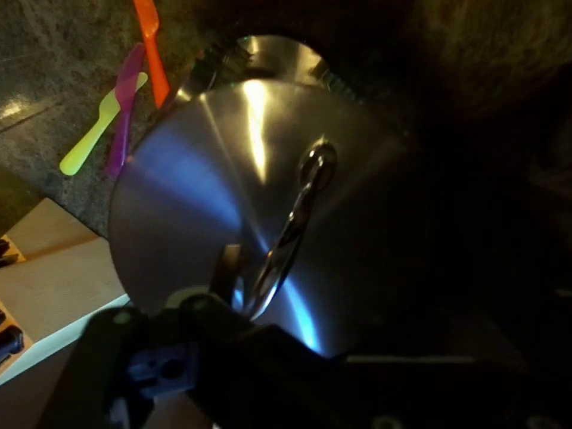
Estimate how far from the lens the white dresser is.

I can't tell, because I don't see any white dresser.

depth from camera for point (347, 182)

24.1cm

Along the viewing direction, how far away is point (407, 27)?

51.3cm

Is point (139, 38) nearer to the camera than the arched handle, or the other way round?

the arched handle

